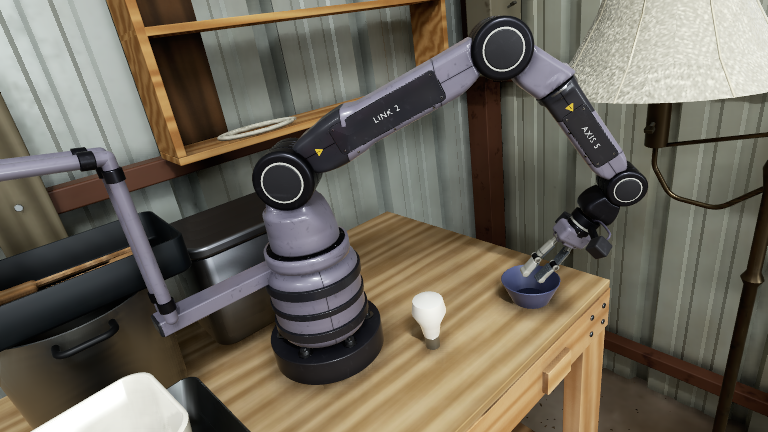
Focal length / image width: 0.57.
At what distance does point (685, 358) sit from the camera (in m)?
1.535

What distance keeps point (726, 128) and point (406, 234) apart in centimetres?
91.8

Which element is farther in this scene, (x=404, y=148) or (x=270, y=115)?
(x=404, y=148)

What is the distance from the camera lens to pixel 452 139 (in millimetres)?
1706

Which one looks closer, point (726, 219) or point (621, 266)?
point (726, 219)

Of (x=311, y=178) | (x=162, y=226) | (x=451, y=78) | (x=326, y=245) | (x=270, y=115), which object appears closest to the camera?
(x=451, y=78)

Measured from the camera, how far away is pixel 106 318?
62.6 cm

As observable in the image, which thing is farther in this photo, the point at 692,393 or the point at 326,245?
the point at 692,393

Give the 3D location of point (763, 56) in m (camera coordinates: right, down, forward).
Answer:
(0.563, -0.236, 0.658)

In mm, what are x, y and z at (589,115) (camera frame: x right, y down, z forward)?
(286, -140, 619)

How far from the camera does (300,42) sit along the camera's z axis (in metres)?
1.211

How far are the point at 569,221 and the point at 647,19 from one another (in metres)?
0.338

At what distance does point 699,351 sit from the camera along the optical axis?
4.887ft

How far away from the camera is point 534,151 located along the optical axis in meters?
1.680

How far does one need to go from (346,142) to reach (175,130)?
43.4 centimetres

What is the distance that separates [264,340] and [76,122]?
594 mm

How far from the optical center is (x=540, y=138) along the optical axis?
1647 millimetres

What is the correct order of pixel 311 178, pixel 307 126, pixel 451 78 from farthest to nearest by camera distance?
1. pixel 307 126
2. pixel 311 178
3. pixel 451 78

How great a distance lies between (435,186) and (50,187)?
1.185m

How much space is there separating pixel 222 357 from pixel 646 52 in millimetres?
904

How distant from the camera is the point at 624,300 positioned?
1627mm

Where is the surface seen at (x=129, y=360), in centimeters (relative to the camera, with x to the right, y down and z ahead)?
(-38.1, 21.6, 66.4)

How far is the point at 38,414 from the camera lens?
635mm
